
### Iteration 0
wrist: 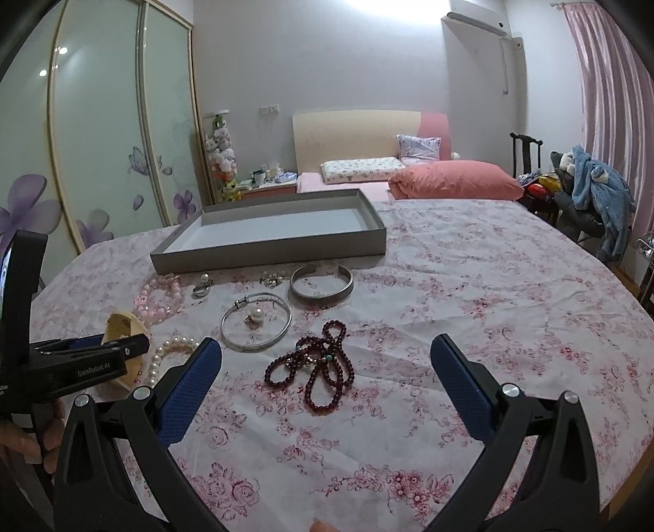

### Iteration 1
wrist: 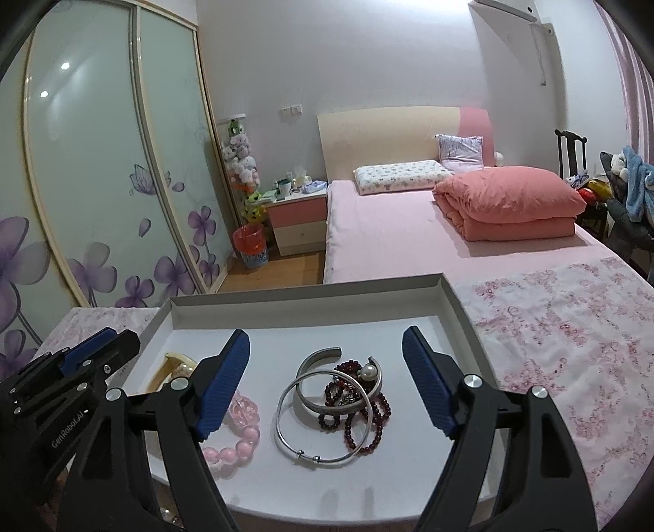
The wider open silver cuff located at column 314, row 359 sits 20.4 cm from the camera.
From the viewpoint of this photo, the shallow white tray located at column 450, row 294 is 21.5 cm away.
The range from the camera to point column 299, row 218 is 180.9 cm.
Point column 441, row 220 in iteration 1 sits 110.3 cm from the camera.
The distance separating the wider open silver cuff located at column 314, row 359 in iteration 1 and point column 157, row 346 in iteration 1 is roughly 19.1 cm.
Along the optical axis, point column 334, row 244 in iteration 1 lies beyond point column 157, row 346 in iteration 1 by 84.8 cm.
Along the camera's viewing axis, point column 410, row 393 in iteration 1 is 16.6 cm out.
